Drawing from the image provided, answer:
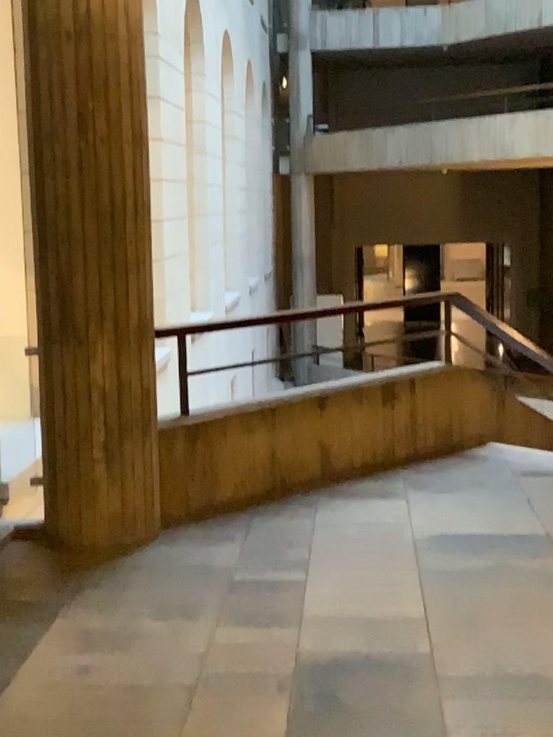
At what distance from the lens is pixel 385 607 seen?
434cm

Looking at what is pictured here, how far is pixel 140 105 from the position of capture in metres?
4.93

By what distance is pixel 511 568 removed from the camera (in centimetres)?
472

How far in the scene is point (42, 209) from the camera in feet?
16.2

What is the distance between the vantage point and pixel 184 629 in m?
4.16

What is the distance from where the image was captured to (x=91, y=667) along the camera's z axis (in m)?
3.83
